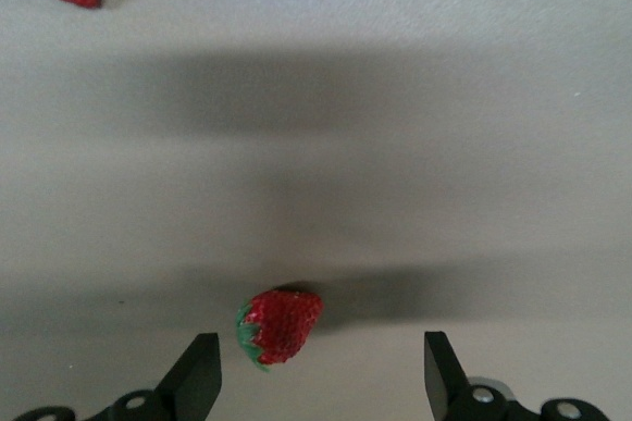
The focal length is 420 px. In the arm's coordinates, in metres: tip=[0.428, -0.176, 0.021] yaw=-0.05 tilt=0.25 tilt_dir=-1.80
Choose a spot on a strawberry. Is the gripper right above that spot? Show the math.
Strawberry: at (276, 321)
Spot straight below the gripper: (329, 296)
Gap right in the picture ≈ -0.021 m
Gap up in the picture ≈ 0.000 m
Picture right, in the arm's axes = (cos(yaw), sin(yaw)) = (cos(-0.05), sin(-0.05)) = (0.999, -0.050)
Picture up, in the arm's axes = (-sin(yaw), cos(yaw)) = (0.050, 0.999)
Move = gap right × picture right + gap up × picture up = -0.021 × (0.999, -0.050) + 0.000 × (0.050, 0.999) = (-0.021, 0.001) m
Target = tip + move = (0.428, -0.176) + (-0.021, 0.001) = (0.407, -0.175) m
Distance to move = √((-0.021)² + 0.001²) = 0.021 m
Lined up (within 0.02 m)? 0.021 ≥ 0.02, so no
